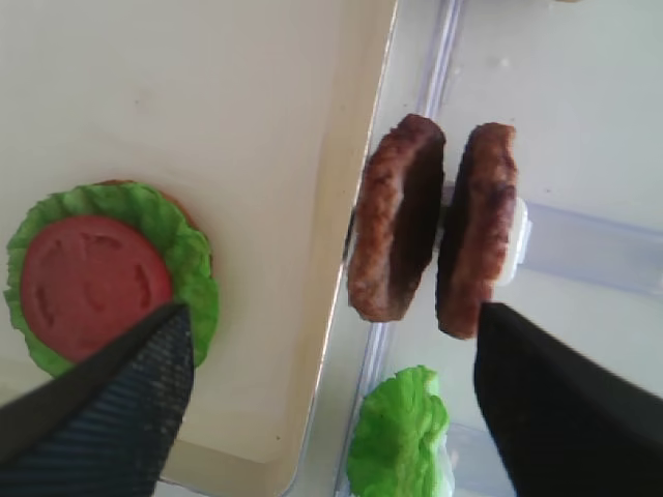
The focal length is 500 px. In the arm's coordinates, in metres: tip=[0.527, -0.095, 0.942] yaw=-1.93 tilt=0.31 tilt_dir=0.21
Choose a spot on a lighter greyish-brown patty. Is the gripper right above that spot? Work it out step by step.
Lighter greyish-brown patty: pixel (386, 238)
Where the gripper would land: (362, 277)
Gap right in the image ~ 0.009 m
Gap up in the image ~ 0.015 m
Image right, in the arm's axes = (cos(yaw), sin(yaw)) = (cos(-1.93), sin(-1.93)) = (-0.352, -0.936)
Image up, in the arm's axes = (-sin(yaw), cos(yaw)) = (0.936, -0.352)
Move = gap right * image right + gap up * image up = 0.009 * (-0.352, -0.936) + 0.015 * (0.936, -0.352) = (0.011, -0.014) m
Target = tip + move = (0.527, -0.095) + (0.011, -0.014) = (0.538, -0.109) m
Distance to move = sqrt(0.011**2 + (-0.014)**2) = 0.018 m
Lined up (within 0.02 m)? 0.018 < 0.02, so yes
